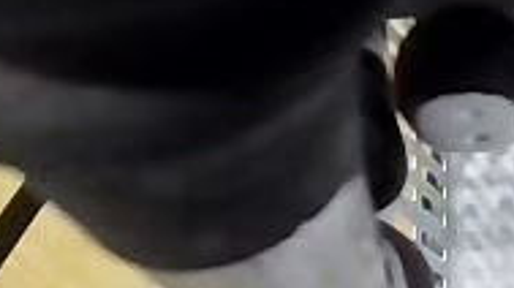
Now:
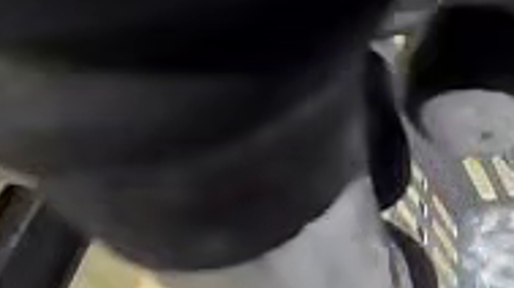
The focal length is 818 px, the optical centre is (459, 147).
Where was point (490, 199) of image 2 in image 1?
hidden
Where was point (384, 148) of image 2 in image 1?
on the gripper
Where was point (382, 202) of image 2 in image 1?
on the gripper
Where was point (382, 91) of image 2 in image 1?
on the gripper
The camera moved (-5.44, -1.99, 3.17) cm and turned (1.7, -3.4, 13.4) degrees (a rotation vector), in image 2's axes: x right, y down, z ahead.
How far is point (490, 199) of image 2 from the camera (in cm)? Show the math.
In image 1: hidden, so can't triangulate
Depth ~ 40.2 cm
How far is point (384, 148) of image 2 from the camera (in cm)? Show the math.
In image 1: it moves with the camera, so can't triangulate
Depth ~ 10.2 cm
